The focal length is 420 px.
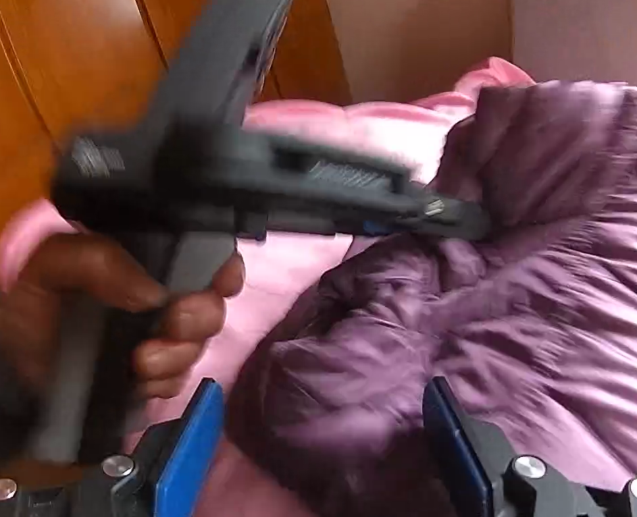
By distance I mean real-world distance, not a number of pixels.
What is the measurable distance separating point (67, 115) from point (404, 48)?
1151 mm

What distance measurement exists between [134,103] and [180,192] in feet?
3.772

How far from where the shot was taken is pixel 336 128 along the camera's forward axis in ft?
2.038

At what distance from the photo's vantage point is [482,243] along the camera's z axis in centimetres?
18.2

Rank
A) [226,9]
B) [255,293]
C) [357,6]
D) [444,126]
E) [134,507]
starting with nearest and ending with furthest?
[134,507] < [226,9] < [255,293] < [444,126] < [357,6]

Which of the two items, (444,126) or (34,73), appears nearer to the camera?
(444,126)

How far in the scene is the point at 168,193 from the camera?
11.2 cm

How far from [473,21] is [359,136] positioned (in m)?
0.941

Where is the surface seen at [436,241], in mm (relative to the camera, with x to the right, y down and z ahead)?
(52, -8, 180)

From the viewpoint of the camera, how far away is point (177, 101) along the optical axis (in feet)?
0.374

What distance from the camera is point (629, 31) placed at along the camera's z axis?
0.654 m

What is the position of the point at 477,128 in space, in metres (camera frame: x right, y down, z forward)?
(0.077, -0.064, 0.185)

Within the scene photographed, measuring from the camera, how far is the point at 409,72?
4.697 ft

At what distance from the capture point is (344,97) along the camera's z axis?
66.23 inches

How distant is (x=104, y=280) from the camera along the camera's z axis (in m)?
0.122

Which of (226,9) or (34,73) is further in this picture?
(34,73)

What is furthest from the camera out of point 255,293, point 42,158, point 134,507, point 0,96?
point 42,158

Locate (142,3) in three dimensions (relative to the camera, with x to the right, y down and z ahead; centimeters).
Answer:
(-50.3, -74.7, 96.3)

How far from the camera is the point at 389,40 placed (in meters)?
1.407

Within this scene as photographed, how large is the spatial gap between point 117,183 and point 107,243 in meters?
0.029

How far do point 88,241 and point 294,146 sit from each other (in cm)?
7.4

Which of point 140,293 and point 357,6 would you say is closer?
point 140,293

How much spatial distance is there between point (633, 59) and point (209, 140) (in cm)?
104.1
